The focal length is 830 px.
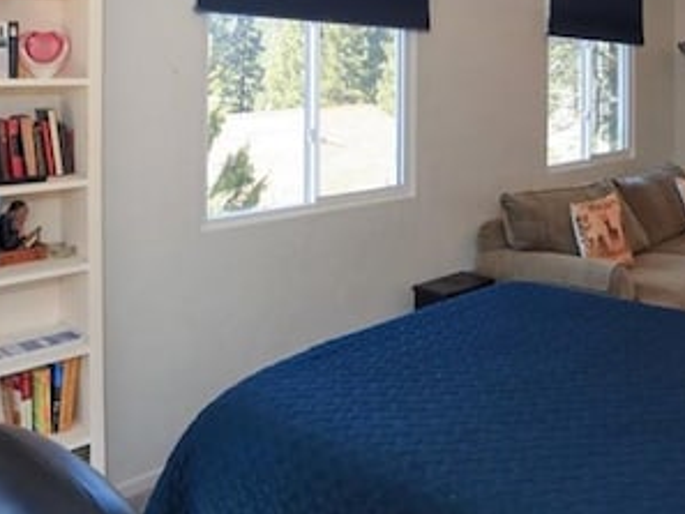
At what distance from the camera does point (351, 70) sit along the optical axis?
3.93 metres

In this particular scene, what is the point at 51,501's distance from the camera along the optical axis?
3.65 feet

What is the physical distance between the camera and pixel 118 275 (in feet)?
10.5

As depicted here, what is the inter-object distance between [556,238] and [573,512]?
117 inches

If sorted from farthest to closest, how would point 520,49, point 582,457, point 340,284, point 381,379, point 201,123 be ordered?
1. point 520,49
2. point 340,284
3. point 201,123
4. point 381,379
5. point 582,457

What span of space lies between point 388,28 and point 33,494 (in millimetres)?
3209

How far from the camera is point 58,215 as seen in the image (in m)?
3.00

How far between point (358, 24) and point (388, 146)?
0.67m

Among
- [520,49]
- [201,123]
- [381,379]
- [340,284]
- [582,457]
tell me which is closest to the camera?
[582,457]

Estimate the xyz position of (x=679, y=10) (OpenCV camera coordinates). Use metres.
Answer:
(2.66, -1.95, 6.12)

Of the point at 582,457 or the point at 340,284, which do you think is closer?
the point at 582,457

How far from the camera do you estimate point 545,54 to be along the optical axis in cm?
485

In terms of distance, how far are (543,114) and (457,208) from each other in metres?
0.97

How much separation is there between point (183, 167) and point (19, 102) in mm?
643

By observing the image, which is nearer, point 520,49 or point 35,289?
point 35,289

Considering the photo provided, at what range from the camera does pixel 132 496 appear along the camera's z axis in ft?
10.8

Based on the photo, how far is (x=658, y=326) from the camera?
8.91 feet

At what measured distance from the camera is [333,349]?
2.57 m

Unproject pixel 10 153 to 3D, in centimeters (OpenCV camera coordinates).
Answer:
(-101, -33, 269)

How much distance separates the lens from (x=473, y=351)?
2533 mm

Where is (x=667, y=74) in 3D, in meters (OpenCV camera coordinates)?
(2.56, -1.43, 6.14)

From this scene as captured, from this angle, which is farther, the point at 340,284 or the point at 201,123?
the point at 340,284

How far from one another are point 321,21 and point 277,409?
80.1 inches
